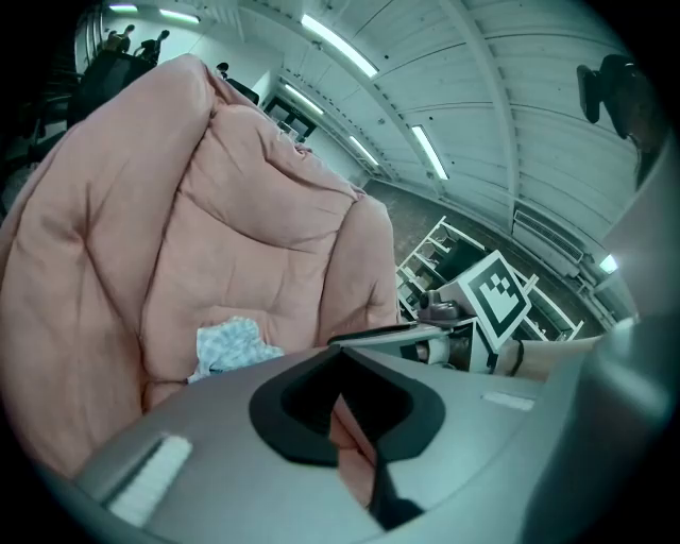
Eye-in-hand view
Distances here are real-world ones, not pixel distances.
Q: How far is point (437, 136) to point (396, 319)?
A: 3.43m
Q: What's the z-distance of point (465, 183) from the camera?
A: 2.60m
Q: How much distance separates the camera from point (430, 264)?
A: 2.90m
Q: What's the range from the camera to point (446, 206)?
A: 3.44m
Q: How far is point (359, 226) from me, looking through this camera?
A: 0.42m
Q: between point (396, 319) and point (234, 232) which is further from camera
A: point (396, 319)
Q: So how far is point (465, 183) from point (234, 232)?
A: 4.08m
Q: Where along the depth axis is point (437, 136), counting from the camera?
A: 2.09m
